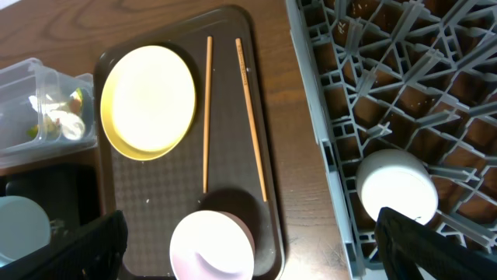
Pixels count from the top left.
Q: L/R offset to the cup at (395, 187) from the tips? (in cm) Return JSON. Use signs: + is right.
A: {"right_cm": 12.8}
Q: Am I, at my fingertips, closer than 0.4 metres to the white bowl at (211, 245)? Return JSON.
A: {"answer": true}
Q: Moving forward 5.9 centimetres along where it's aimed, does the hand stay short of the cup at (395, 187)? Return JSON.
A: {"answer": true}
